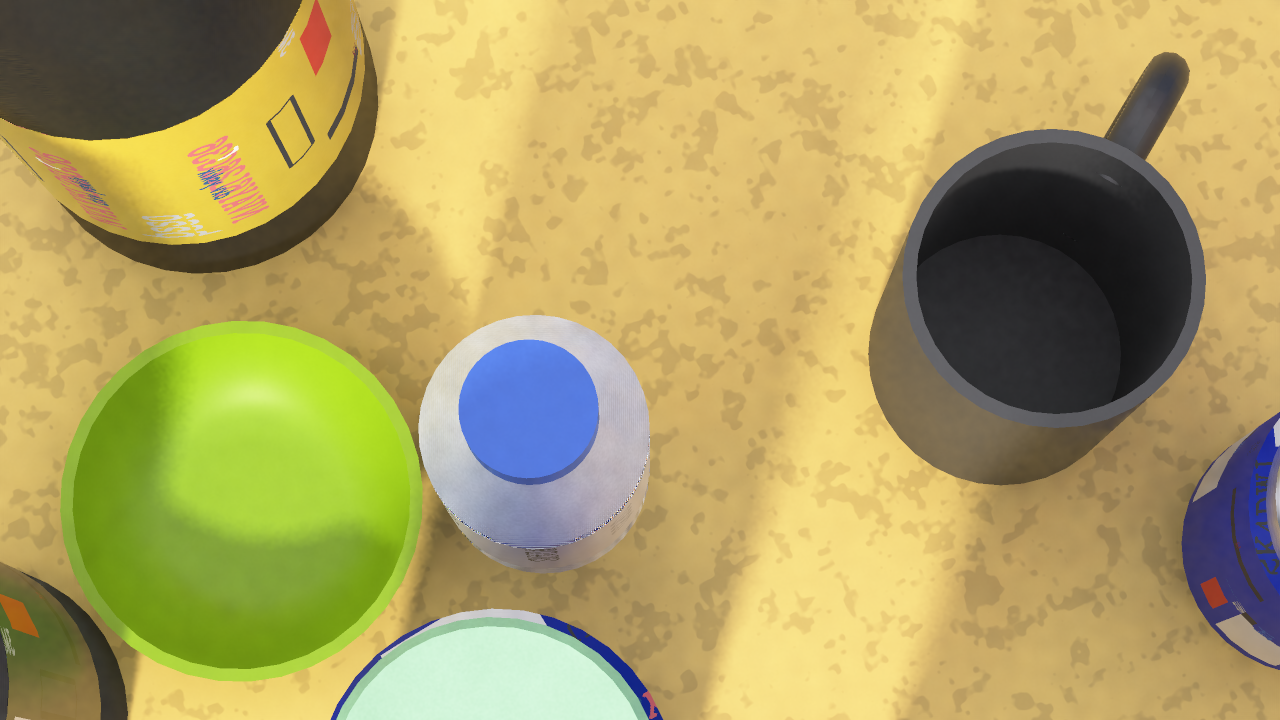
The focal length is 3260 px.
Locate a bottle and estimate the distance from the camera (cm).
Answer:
(537,442), 69.5 cm

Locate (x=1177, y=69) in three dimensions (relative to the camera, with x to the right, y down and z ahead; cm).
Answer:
(12.1, -6.5, 73.1)

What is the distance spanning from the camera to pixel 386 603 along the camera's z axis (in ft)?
2.547

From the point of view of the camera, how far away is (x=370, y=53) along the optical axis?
0.814 meters

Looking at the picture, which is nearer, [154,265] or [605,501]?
[605,501]

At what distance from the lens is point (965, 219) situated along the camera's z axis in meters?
0.779

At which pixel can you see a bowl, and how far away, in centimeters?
(241, 501), 80.2 centimeters

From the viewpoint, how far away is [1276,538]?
0.695 meters

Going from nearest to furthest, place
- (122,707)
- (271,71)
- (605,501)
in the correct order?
(271,71), (605,501), (122,707)

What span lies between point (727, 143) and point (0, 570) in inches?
8.65

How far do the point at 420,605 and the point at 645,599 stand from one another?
55 mm

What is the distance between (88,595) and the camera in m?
0.777

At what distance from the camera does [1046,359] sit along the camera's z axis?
0.807 meters

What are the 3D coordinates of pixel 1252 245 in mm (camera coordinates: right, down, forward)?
(153, -29, 815)

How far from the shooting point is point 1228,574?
2.443 ft

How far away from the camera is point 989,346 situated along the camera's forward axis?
807 millimetres

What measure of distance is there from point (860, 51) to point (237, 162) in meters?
0.185

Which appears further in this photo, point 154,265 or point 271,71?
point 154,265

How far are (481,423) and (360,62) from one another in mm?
117
